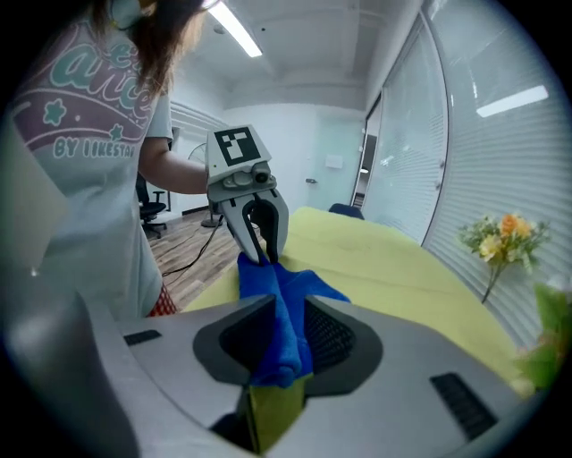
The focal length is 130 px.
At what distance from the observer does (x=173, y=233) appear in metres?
1.732

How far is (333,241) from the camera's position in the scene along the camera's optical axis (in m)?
0.359

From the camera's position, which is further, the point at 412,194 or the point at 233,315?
the point at 412,194

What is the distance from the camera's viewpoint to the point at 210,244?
1682 mm

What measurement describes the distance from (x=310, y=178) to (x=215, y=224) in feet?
6.286

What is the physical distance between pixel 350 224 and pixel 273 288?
535 millimetres

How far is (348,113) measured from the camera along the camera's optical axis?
186.1 cm

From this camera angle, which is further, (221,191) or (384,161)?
(384,161)

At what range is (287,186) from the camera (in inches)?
100.91

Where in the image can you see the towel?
(279, 308)

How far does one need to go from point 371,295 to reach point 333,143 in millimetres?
2602

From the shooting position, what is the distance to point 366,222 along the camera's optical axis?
68.5 cm

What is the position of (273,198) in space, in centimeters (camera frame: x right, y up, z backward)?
(-2.5, 4.8, -20.7)

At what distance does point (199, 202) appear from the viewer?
2785 millimetres

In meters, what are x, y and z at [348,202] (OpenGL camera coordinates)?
(1.068, 0.479, -2.337)

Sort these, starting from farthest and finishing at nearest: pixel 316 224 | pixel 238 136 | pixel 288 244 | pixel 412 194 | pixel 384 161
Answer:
pixel 384 161
pixel 412 194
pixel 316 224
pixel 288 244
pixel 238 136

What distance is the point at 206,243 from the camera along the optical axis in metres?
1.614

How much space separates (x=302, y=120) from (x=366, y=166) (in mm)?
1471
